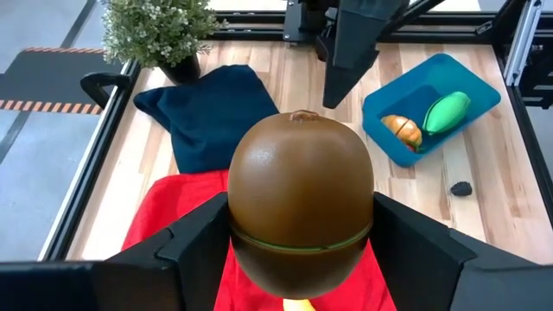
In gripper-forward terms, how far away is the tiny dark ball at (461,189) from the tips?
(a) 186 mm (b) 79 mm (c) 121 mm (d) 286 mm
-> (d) 286 mm
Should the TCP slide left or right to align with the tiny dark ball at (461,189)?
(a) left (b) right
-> (b) right
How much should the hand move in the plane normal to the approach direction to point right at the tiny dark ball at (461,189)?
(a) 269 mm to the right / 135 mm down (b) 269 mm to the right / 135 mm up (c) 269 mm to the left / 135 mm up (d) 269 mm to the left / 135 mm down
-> (a) 269 mm to the right / 135 mm down
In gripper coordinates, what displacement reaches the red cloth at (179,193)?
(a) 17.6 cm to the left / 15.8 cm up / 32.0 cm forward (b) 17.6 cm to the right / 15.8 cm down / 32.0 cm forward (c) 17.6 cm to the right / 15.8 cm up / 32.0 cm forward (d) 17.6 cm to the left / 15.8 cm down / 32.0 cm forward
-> (d) 17.6 cm to the left / 15.8 cm down / 32.0 cm forward
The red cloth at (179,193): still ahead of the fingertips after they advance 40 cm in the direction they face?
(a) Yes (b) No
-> (b) No
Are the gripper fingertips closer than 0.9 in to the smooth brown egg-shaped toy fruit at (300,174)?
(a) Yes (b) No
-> (b) No
